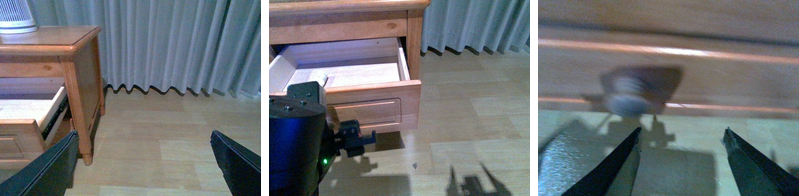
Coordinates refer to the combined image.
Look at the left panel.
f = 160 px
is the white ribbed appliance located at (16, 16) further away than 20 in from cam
yes

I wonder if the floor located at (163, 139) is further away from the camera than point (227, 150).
yes

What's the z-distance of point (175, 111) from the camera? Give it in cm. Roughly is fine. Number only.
103

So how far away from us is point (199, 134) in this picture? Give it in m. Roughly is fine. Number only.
0.86

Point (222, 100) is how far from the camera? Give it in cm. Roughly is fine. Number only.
114

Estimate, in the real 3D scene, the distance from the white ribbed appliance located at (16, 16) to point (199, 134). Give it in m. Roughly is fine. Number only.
0.97

